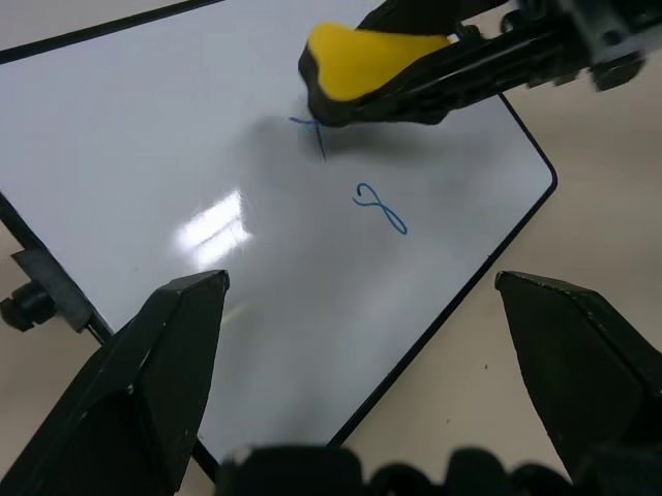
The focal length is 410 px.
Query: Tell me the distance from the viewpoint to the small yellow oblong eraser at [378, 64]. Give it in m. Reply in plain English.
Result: Seen from the camera, the small yellow oblong eraser at [378, 64] lies at a depth of 0.157 m.
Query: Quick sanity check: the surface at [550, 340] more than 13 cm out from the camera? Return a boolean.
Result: False
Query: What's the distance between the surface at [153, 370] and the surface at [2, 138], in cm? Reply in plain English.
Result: The distance from the surface at [153, 370] to the surface at [2, 138] is 13.6 cm.
